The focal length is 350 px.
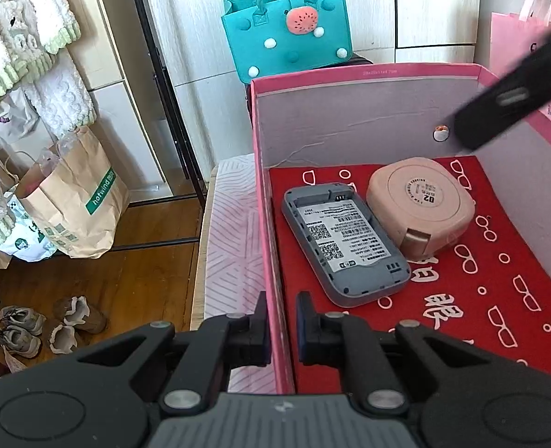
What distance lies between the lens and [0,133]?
3.203ft

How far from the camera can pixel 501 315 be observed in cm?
18.9

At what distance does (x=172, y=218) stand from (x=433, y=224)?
3.976 ft

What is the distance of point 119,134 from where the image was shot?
115.2cm

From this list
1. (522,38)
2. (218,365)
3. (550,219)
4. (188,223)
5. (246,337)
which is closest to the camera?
(218,365)

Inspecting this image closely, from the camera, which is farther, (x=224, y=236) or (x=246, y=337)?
(x=224, y=236)

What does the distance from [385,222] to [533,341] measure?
13.6cm

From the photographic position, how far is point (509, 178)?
0.797 feet

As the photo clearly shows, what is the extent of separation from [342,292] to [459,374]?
13.4 centimetres

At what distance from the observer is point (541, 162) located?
0.641 feet

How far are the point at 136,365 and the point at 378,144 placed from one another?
0.282 metres

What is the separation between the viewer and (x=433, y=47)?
3.281 ft

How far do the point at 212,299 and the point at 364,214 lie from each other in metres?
0.122

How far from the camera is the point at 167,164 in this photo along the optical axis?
1318 millimetres

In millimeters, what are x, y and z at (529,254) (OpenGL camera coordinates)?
(200, -25, -219)

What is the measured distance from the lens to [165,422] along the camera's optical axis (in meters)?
0.053

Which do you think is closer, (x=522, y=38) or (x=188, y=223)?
(x=522, y=38)

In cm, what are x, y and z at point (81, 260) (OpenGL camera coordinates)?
(-78.9, -14.9, -124.4)

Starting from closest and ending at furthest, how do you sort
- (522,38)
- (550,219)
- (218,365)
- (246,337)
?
(218,365) < (246,337) < (550,219) < (522,38)

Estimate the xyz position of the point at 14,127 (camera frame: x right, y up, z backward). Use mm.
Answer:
(-968, 350, -974)

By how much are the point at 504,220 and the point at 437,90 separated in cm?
12.8

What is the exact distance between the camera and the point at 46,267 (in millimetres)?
1239

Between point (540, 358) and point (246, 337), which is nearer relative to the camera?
point (246, 337)
